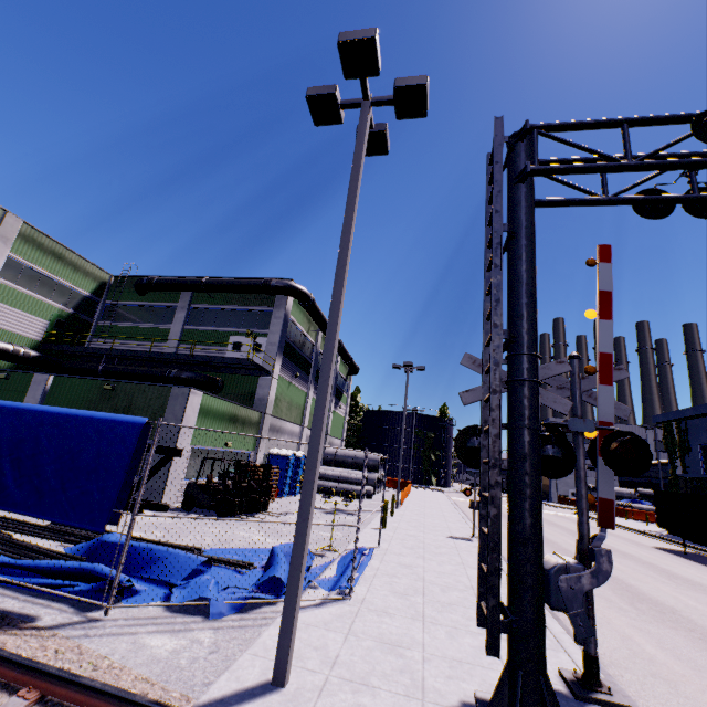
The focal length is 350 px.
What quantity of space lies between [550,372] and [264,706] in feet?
19.4

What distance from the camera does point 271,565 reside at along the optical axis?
823 cm

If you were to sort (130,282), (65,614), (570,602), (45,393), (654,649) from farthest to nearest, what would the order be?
(130,282)
(45,393)
(654,649)
(65,614)
(570,602)

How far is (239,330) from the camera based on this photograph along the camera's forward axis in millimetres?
25922

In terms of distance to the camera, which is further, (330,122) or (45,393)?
(45,393)

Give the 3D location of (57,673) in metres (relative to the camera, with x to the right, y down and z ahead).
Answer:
(-3.23, 3.50, 3.87)

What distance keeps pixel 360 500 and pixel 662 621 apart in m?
8.98

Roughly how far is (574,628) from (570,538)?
845 inches

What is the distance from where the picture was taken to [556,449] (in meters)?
5.53

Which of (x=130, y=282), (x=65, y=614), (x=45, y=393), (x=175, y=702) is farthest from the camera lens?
(x=130, y=282)

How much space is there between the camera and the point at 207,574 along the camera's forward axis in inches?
304

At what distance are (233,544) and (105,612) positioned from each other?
18.0 feet

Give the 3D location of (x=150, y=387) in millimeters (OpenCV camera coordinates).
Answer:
(-9489, 1577, 16547)

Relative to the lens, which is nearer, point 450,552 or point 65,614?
point 65,614

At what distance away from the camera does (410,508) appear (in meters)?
24.6

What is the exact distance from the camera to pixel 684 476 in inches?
1243

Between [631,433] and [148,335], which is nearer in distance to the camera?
[631,433]

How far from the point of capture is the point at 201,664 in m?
4.88

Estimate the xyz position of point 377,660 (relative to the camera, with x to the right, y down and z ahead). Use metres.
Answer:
(0.35, 4.58, 5.28)

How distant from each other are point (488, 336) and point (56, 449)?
812cm

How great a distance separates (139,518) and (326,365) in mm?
11510

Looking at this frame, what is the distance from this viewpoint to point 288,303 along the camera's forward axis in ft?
85.3

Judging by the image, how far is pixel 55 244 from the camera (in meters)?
25.3
